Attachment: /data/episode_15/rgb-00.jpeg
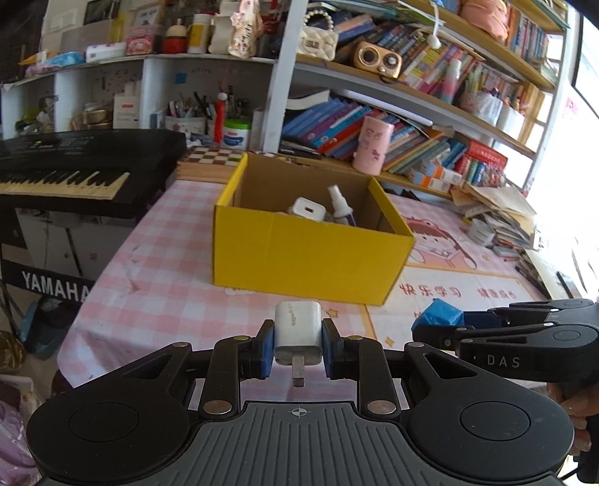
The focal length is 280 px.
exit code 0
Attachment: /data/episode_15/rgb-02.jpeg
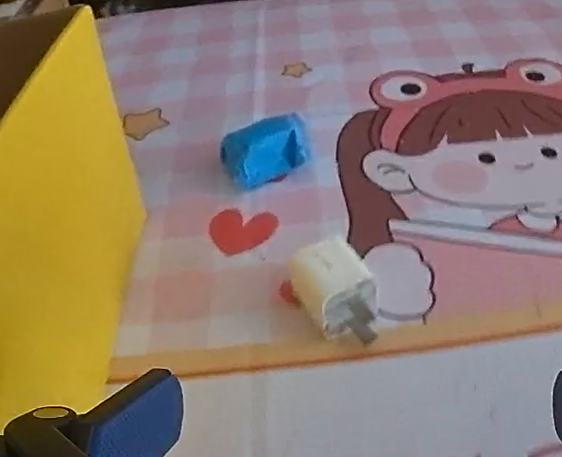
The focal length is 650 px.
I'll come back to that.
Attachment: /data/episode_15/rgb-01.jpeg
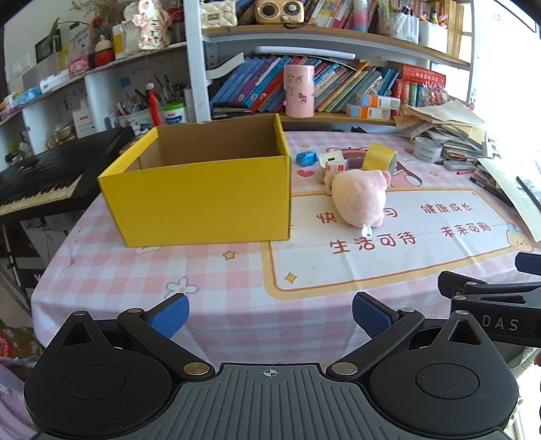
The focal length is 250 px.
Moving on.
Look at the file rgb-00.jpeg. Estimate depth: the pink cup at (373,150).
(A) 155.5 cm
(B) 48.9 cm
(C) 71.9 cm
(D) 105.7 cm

C

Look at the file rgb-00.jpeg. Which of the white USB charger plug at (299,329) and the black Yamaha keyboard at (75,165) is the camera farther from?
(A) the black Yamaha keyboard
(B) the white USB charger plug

A

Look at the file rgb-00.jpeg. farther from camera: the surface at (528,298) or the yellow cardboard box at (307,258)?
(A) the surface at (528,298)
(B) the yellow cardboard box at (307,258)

A

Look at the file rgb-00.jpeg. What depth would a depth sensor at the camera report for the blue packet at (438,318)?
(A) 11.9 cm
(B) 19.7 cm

B

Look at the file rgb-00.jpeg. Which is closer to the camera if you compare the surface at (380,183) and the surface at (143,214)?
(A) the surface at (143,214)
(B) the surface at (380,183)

A

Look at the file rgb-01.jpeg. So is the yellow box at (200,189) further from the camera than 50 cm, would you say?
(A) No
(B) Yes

A

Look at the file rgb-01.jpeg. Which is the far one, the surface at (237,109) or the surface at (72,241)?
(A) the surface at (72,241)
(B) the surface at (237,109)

B

